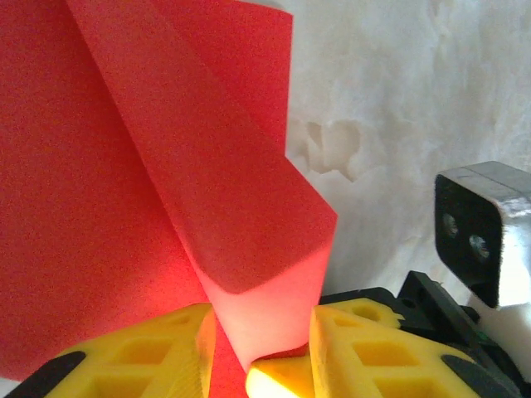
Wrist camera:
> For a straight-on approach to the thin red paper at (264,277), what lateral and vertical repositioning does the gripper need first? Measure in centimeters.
right: 0.0 cm and up: 0.9 cm
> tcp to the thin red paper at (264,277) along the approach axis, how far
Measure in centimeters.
0.9 cm
